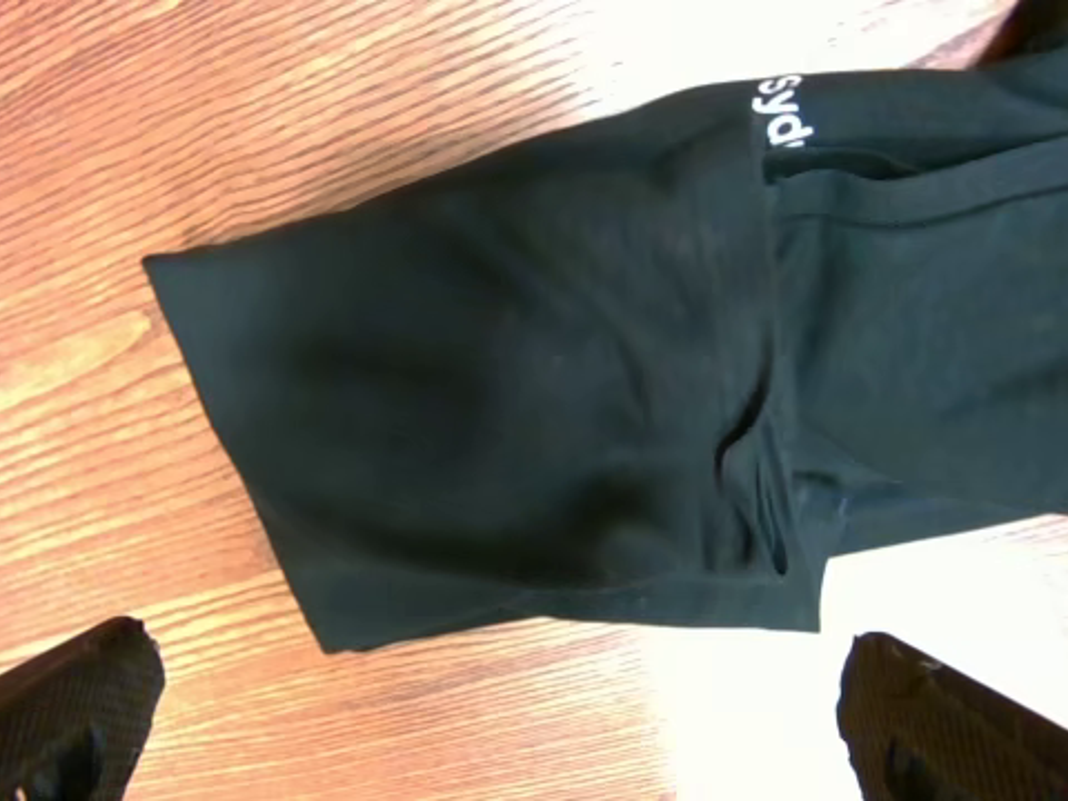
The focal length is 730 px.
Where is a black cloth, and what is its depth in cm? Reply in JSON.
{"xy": [777, 325], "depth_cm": 24.2}
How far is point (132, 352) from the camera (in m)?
0.289
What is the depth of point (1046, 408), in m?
0.240
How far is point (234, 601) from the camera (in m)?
0.321
